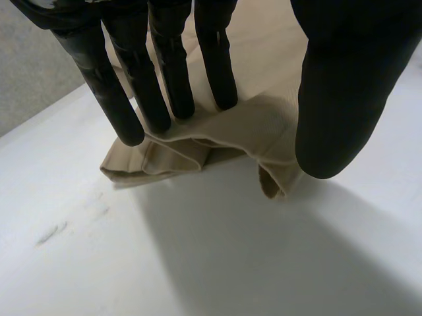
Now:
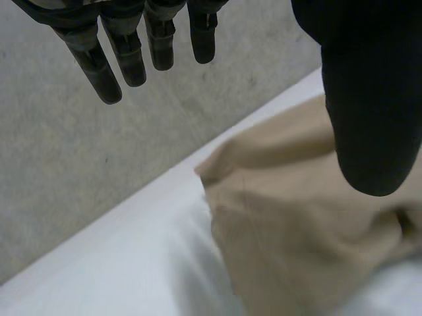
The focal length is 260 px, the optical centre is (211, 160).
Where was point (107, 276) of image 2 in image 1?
[72, 120]
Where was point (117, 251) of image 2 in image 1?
[78, 108]
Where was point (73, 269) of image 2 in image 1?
[43, 125]
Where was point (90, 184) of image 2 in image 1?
[49, 64]
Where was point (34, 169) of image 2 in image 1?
out of view
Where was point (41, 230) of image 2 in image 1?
[7, 104]
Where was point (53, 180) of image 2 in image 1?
[11, 57]
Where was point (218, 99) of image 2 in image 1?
out of view
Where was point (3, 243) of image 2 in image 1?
out of view
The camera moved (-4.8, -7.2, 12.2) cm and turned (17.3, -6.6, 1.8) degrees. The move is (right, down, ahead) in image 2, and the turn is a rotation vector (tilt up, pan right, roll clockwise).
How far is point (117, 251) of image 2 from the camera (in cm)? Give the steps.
In image 1: (78, 108)
Lens distortion: small
Corrected for the turn = (78, 108) rotated by (-17.3, 6.6, -1.8) degrees = (115, 191)
Disparity in y = 191 - 251 = -60 px
Pixels from centre = 191 - 160 = 31 px
Depth = (focal length · move down - pixels from centre · move ahead) / disparity = (260 · (-7.2) - 31 · 12.2) / (-60) = (-1872 - 378.2) / (-60) = -2250.2 / (-60) = 37.5 cm
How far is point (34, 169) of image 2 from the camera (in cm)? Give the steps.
In image 1: out of view, so can't triangulate
Estimated depth ≈ 53.1 cm
